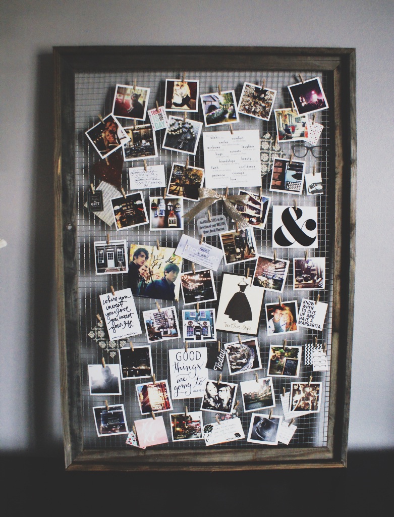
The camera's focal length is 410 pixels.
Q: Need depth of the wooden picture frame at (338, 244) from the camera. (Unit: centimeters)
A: 99.7
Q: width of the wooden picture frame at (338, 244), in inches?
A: 28.0
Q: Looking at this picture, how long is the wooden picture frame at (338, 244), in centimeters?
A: 100.0
